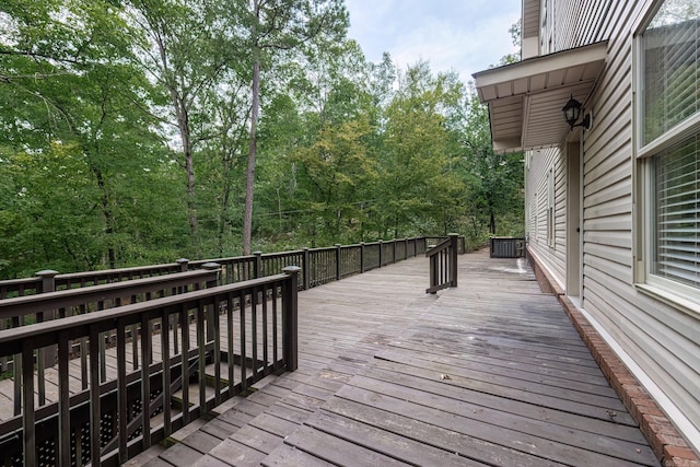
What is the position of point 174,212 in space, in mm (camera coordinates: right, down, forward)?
(-5066, -600, 9422)

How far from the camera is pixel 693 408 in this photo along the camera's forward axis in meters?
1.45

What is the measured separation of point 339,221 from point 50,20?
35.4ft

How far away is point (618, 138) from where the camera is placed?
7.88 feet

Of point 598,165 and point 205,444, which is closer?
point 205,444

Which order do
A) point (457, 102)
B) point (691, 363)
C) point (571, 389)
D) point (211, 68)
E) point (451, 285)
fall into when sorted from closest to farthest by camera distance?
point (691, 363)
point (571, 389)
point (451, 285)
point (211, 68)
point (457, 102)

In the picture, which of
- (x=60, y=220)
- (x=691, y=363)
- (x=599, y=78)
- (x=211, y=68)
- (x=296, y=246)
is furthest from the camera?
(x=296, y=246)

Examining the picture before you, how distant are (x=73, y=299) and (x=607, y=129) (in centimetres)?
432

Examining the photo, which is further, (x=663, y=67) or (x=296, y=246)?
(x=296, y=246)

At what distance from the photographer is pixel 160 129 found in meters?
10.3

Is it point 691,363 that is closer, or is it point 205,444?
point 691,363

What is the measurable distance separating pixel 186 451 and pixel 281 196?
56.3 feet

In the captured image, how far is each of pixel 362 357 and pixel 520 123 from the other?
4092mm

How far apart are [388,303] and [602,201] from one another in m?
3.53

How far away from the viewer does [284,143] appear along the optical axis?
1406cm

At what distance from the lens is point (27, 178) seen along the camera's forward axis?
21.0ft

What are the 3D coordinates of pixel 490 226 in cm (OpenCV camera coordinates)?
(932, -43, 2164)

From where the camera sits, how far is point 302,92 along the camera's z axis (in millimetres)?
13797

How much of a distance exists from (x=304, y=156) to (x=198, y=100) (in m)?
4.31

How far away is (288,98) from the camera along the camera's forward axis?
1248 cm

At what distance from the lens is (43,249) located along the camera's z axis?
22.7 ft

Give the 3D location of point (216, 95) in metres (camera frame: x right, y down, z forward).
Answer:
(-4.81, -4.94, 11.71)

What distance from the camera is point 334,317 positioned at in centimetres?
483
